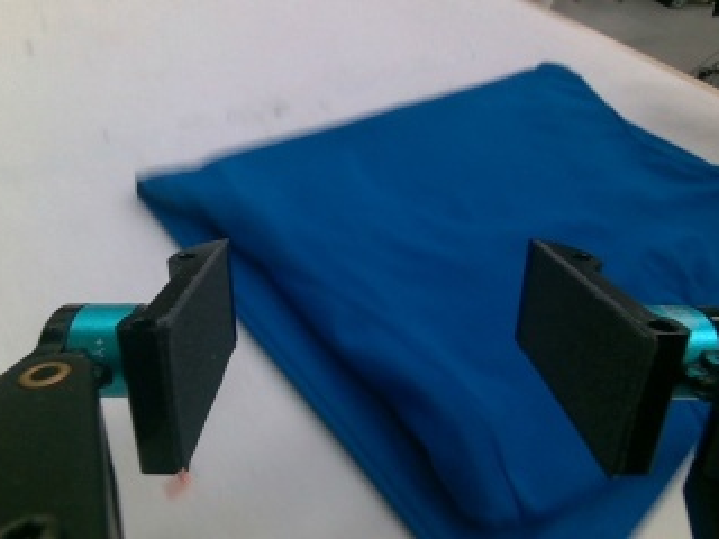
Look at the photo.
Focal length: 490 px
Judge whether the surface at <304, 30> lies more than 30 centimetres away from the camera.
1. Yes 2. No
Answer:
1.
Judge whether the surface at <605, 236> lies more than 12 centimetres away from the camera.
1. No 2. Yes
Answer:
2.
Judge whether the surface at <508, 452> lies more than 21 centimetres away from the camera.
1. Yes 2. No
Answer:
2.
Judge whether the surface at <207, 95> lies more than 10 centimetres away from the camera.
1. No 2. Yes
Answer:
2.
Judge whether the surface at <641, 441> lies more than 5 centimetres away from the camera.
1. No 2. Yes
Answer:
2.
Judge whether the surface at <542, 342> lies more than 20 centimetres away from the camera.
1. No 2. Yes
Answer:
1.
